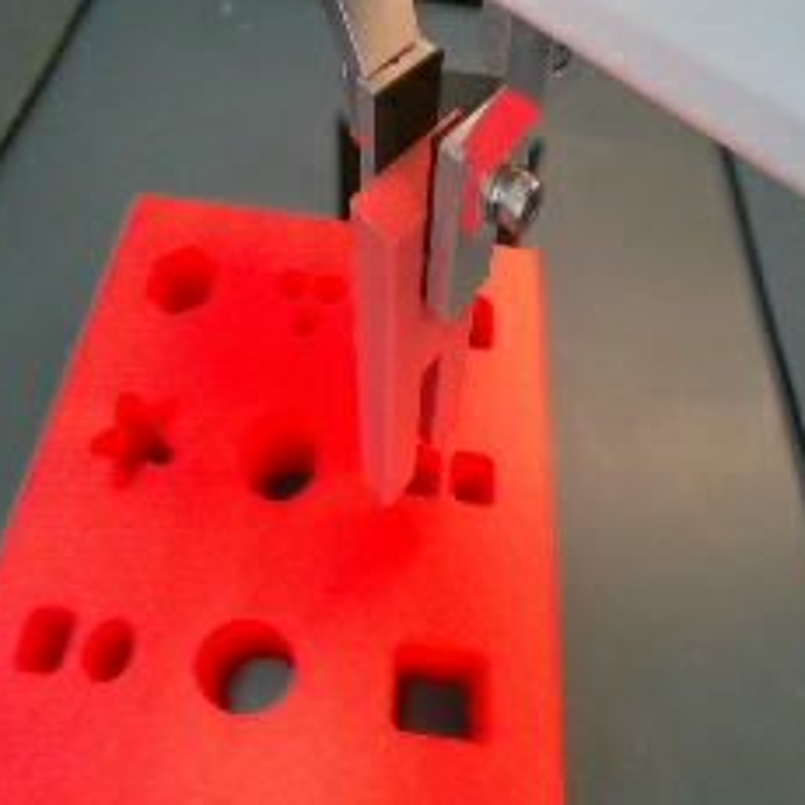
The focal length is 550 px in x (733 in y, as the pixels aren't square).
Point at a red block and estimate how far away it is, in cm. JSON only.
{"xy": [194, 505], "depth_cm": 23.2}
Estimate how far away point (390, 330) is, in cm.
13.9
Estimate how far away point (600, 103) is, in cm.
44.1
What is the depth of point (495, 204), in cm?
10.8
